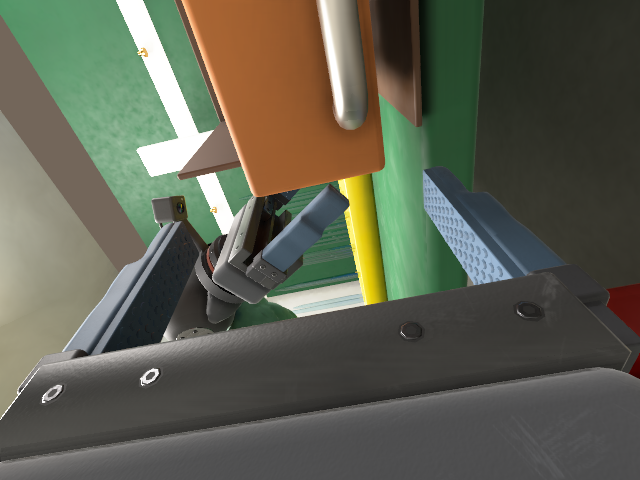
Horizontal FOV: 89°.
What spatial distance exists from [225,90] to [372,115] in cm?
6.3

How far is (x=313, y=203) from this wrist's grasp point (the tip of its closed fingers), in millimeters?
75

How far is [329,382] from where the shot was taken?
0.054 metres

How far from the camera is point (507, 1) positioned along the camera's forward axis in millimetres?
1265

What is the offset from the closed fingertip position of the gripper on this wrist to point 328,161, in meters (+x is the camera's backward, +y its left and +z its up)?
(0.000, -0.011, 0.025)

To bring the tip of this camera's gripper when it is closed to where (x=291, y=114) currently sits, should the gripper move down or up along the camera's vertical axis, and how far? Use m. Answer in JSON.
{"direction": "up", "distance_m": 0.042}

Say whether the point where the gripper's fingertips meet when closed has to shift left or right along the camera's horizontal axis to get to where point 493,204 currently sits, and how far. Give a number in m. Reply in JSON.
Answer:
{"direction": "right", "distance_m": 0.065}

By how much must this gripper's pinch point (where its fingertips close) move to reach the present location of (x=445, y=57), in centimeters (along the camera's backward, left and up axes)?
(-8.9, -10.1, 12.4)

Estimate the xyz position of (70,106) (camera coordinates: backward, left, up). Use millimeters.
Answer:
(-2038, 1570, 840)

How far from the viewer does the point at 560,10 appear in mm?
1017

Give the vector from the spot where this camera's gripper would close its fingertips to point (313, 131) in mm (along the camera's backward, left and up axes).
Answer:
(8, -5, 36)

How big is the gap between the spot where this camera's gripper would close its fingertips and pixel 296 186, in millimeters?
16

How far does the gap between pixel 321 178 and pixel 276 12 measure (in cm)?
6.8

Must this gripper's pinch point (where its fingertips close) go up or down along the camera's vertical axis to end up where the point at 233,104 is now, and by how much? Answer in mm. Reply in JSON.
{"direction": "up", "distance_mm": 45}

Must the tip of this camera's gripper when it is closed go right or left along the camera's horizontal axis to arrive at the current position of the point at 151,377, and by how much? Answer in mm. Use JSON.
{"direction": "left", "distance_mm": 25}

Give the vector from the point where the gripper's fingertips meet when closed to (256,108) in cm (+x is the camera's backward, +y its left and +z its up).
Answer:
(1.4, 2.0, 4.4)

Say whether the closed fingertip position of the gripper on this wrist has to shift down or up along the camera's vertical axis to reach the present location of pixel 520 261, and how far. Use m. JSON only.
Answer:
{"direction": "down", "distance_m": 0.018}

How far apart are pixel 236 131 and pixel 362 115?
5.9 cm

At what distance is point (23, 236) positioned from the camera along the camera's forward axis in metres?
2.216

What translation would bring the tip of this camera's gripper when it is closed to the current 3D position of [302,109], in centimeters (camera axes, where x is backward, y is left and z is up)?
(1.3, 0.0, 4.4)
